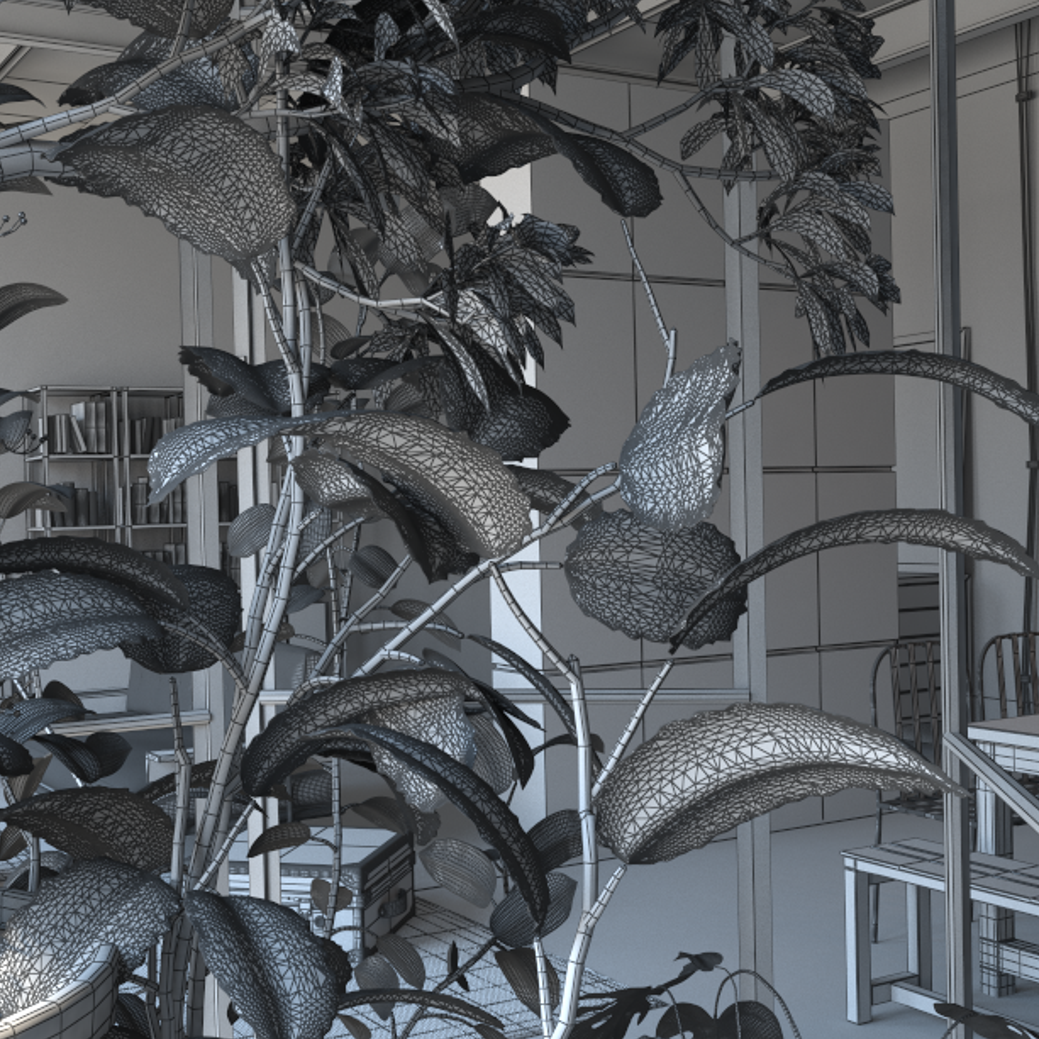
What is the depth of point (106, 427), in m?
9.18
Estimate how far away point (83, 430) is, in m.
9.12
